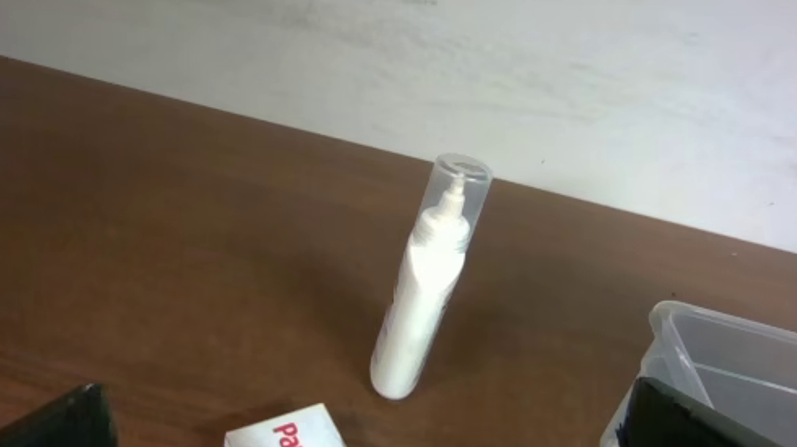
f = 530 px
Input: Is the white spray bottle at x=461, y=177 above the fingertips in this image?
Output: Yes
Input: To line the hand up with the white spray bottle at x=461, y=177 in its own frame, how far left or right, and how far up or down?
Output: 42 millimetres to the right, 21 millimetres down
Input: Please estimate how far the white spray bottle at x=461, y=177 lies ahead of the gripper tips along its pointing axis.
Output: About 169 millimetres
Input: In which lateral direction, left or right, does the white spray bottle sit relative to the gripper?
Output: Right
